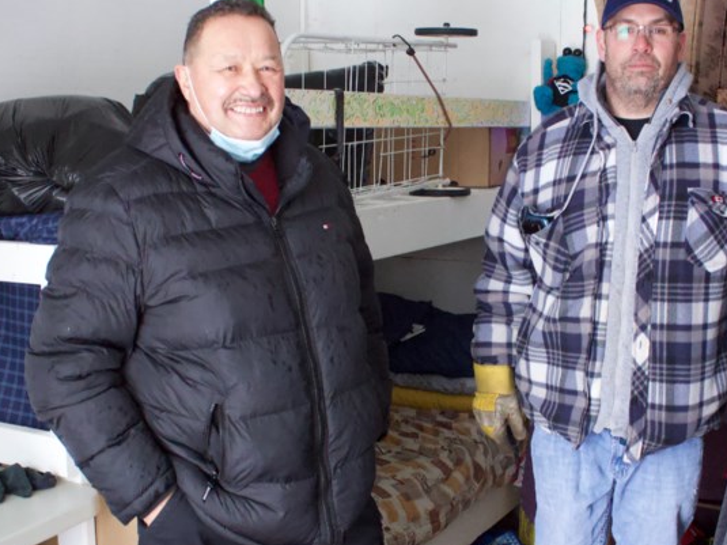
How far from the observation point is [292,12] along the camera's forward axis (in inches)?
147

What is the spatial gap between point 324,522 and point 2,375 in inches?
34.5

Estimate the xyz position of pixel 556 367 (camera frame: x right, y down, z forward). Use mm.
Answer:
(363, 179, 1926)

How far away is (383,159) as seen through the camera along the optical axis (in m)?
2.85

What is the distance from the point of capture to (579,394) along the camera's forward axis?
1.89 m

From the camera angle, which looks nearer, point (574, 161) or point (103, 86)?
point (574, 161)

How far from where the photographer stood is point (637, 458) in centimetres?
187

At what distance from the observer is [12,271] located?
197 cm

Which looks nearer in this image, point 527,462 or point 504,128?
point 527,462

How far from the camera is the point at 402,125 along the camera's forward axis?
2.53 m

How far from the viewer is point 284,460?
5.15 feet

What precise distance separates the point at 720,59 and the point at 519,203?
1420 mm

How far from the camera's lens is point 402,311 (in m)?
3.45

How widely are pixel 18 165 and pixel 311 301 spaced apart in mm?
758

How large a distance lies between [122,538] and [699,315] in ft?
3.71

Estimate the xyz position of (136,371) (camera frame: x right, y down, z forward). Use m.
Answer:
(-0.35, 0.15, 1.59)

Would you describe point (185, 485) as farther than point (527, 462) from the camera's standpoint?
No

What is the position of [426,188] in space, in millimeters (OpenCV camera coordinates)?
(171, -229, 2834)

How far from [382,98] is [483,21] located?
1.28m

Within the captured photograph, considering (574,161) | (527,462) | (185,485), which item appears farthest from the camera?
(527,462)

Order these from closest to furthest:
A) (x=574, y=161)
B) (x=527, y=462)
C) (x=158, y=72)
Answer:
(x=574, y=161) < (x=527, y=462) < (x=158, y=72)

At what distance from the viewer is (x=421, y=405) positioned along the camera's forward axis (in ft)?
10.5

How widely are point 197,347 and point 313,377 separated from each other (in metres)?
0.19
